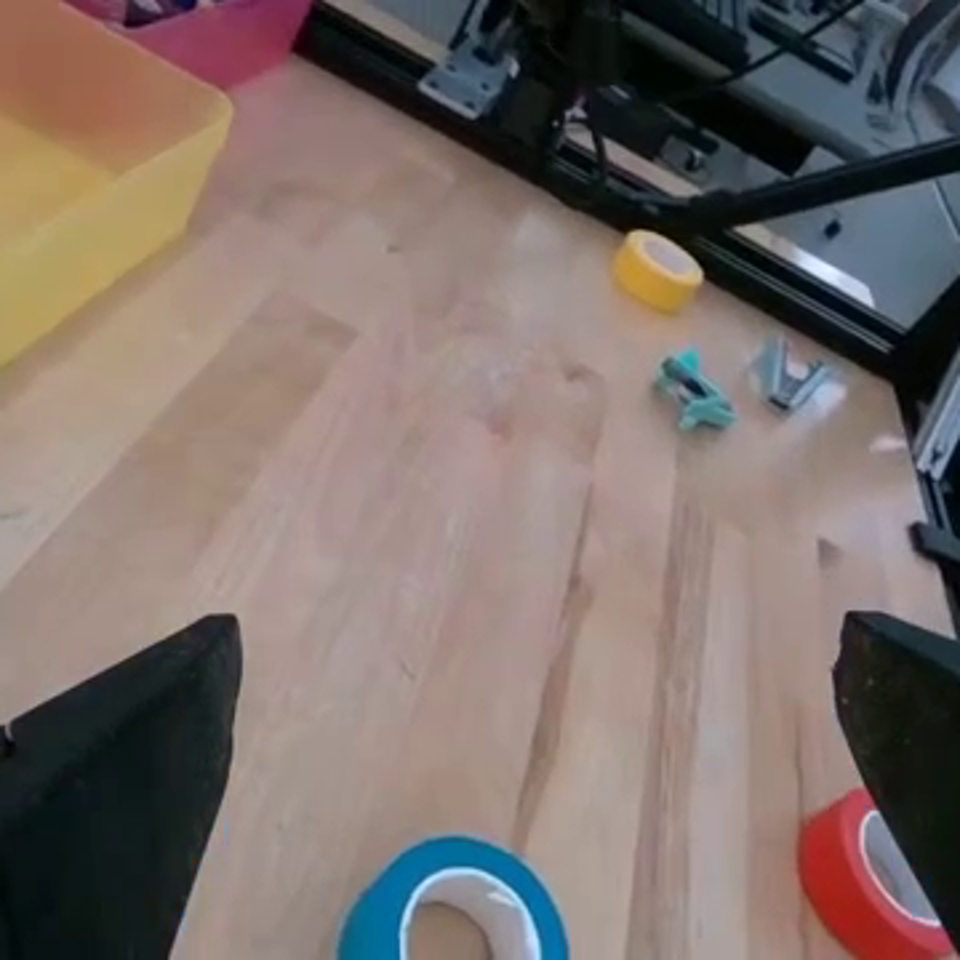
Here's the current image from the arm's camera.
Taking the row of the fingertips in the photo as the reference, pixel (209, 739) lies below it.
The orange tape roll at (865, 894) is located 10.6 inches from the end effector's fingertips.
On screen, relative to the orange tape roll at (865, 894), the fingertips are higher.
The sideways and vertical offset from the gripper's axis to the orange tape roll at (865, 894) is 5.4 inches to the right and 7.3 inches down.
